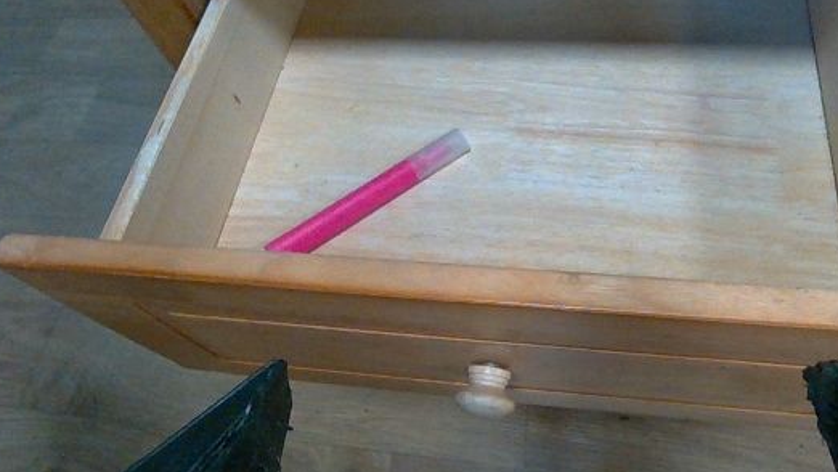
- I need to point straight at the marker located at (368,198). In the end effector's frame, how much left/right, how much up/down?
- left: 0.073 metres / down: 0.086 metres
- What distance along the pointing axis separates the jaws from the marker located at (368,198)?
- 0.230 metres
